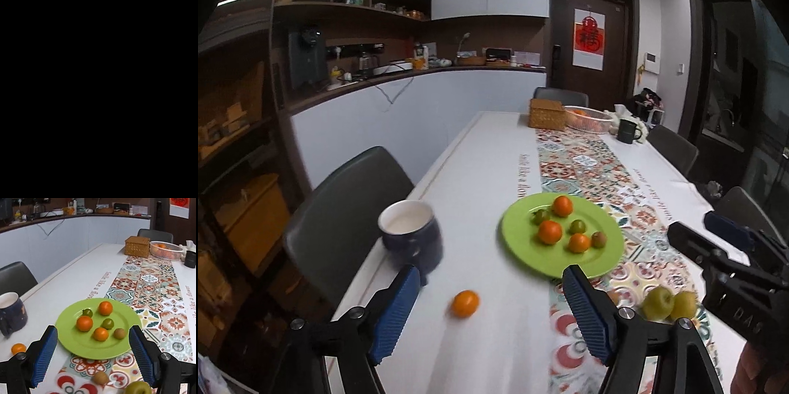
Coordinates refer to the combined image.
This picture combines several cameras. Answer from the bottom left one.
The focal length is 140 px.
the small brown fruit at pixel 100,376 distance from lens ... 0.236 m.
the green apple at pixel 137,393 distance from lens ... 0.188 m.
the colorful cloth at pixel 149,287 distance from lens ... 0.549 m.
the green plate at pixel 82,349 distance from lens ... 0.297 m.
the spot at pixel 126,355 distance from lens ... 0.300 m.
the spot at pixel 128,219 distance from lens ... 1.688 m.
